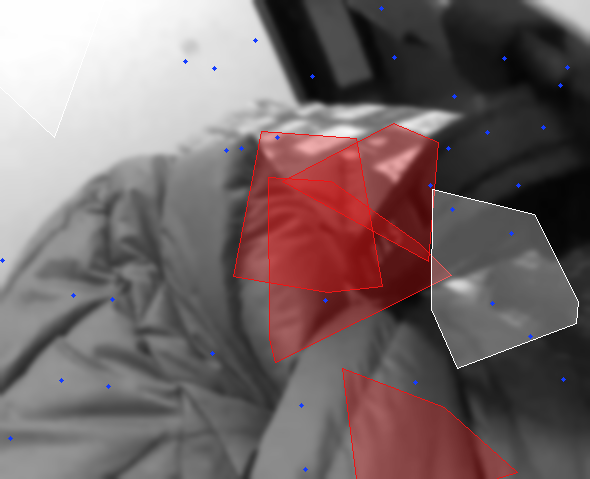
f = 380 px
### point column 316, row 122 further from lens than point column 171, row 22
no

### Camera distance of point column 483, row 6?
0.08 meters

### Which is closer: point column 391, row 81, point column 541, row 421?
point column 541, row 421

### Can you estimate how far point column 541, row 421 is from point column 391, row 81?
2.92 meters

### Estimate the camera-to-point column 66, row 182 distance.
1.85 meters

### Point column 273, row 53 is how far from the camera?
2.09 meters

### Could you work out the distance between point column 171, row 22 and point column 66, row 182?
1.01 meters

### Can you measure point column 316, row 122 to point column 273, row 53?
1.73 meters

